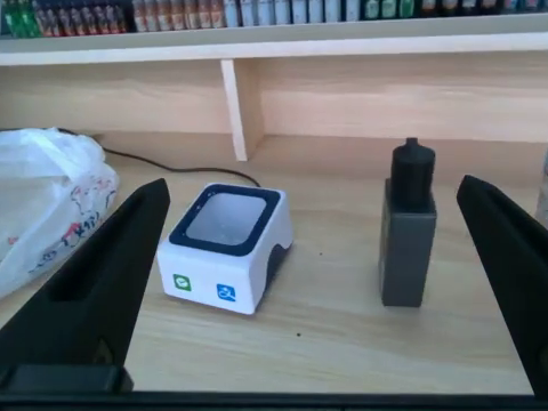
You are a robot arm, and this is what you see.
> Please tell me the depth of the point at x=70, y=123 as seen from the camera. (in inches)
31
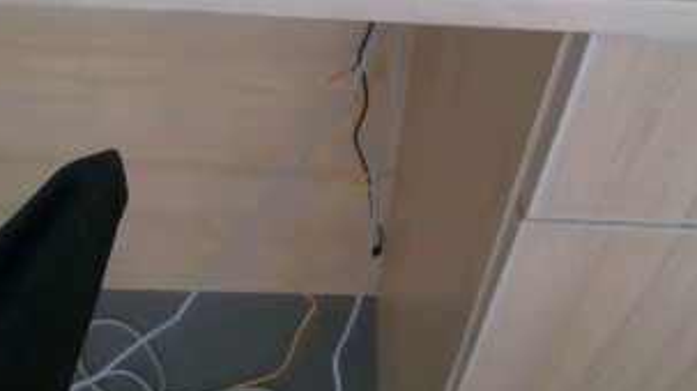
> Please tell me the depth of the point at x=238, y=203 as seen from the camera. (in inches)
46
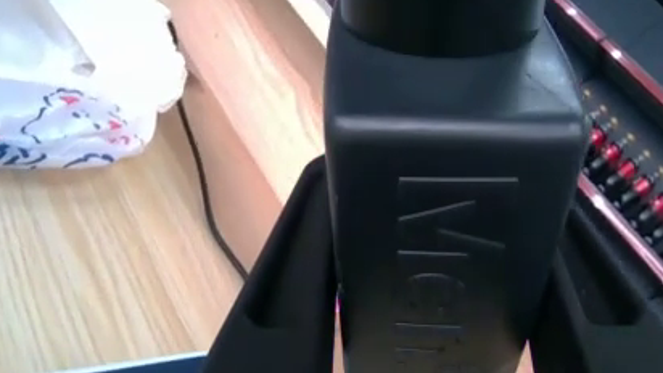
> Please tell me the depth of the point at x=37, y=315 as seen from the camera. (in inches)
9
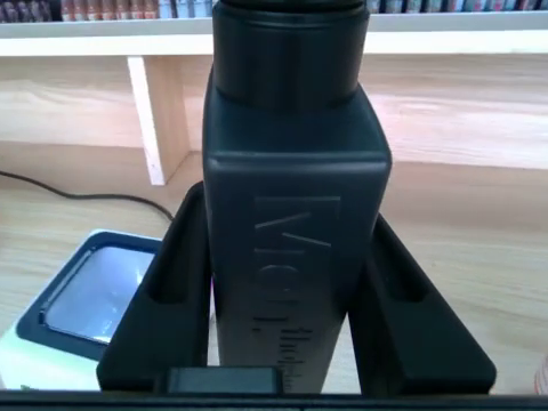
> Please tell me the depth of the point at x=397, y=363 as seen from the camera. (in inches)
3
